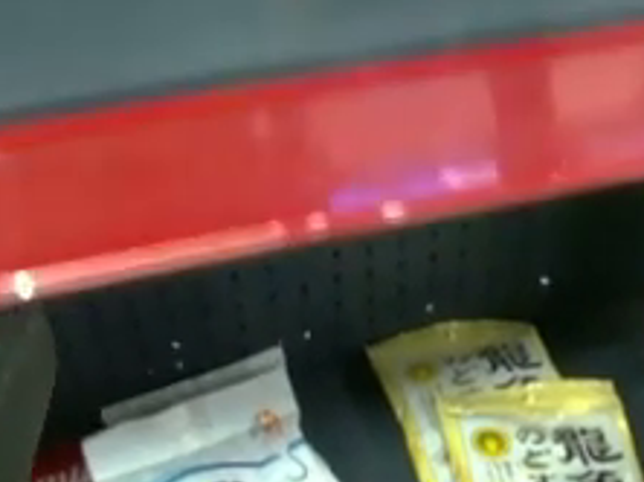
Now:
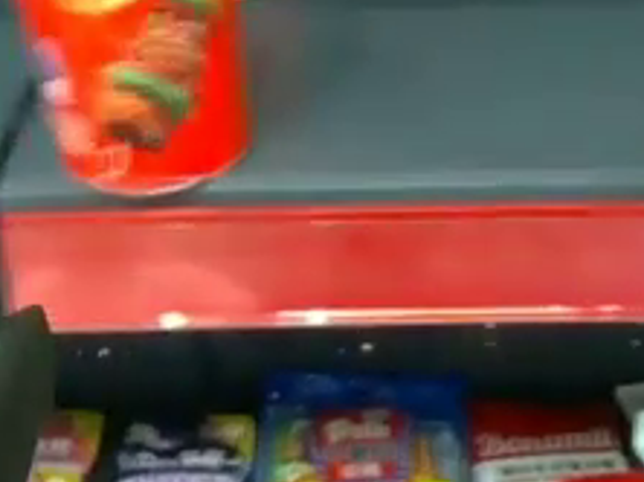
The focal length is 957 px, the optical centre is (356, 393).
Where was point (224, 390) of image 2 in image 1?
out of view
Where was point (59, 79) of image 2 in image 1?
out of view
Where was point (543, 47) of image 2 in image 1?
out of view
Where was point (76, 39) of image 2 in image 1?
out of view
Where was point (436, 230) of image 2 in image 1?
out of view
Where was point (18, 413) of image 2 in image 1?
on the gripper
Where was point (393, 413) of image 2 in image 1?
out of view
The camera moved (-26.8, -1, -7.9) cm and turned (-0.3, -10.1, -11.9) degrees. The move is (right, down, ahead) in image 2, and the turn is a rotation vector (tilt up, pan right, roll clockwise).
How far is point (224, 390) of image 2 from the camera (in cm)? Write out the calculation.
In image 1: out of view, so can't triangulate
Depth: about 77.0 cm
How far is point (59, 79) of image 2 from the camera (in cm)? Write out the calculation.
In image 1: out of view, so can't triangulate
Depth: about 29.1 cm
